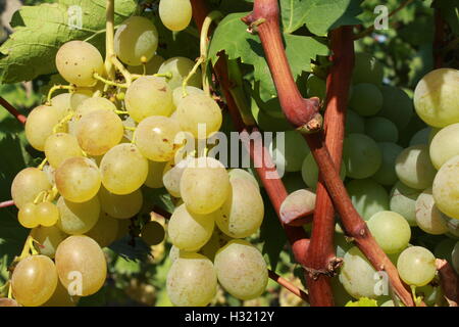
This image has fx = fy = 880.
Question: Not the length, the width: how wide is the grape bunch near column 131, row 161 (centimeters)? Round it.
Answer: about 10 cm

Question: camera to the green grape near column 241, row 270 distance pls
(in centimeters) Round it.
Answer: about 30 cm

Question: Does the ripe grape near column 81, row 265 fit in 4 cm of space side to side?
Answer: yep

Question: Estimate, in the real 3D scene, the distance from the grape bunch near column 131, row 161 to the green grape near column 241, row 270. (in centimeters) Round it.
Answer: about 5 cm

